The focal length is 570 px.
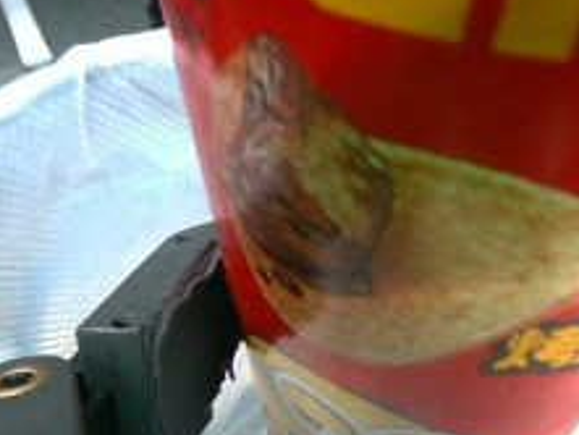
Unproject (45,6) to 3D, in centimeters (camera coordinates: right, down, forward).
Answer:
(-68.9, -60.9, 178.8)

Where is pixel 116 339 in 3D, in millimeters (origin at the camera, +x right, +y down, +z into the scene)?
(-20, 15, 72)

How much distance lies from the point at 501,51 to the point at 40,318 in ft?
0.682

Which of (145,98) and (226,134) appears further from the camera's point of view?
(145,98)

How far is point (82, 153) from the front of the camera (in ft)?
0.642

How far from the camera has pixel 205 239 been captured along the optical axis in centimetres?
9.5

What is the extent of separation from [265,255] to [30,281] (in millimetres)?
160

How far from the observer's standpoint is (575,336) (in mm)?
56

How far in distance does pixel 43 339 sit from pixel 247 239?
0.179 meters

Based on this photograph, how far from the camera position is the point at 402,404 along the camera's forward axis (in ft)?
0.223

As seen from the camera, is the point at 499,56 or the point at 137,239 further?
the point at 137,239

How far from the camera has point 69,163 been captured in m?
0.193

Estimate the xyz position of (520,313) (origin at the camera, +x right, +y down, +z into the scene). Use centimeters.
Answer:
(2.3, 0.9, 5.3)

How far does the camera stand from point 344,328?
6.2 cm

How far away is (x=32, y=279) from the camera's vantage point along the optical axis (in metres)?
0.201

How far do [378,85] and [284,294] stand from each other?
0.100ft

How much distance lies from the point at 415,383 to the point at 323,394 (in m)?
0.014

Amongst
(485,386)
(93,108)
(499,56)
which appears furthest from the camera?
(93,108)

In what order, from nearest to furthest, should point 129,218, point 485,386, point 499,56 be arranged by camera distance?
point 499,56 → point 485,386 → point 129,218

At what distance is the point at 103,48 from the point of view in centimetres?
19.3

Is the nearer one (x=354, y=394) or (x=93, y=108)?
(x=354, y=394)

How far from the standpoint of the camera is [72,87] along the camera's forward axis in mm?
185

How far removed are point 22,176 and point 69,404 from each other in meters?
0.132
